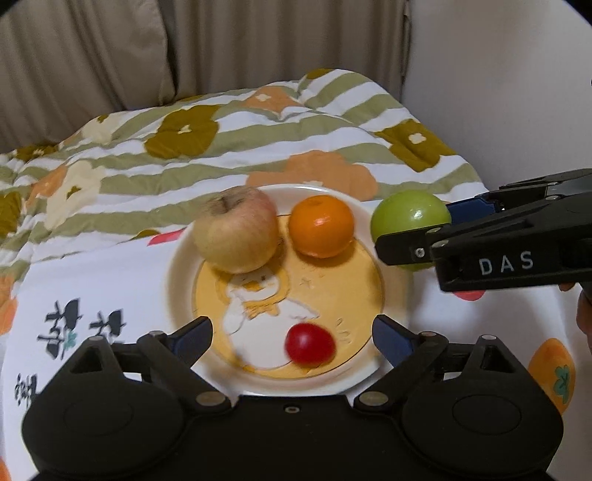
(1) When sorting by increasing size, is it an error if the small red tomato at [310, 343] comes earlier than the pale red apple?
Solution: no
(2) When grasped by the same hand, would the small red tomato at [310, 343] stick out less far from the fingers than the pale red apple?
Solution: yes
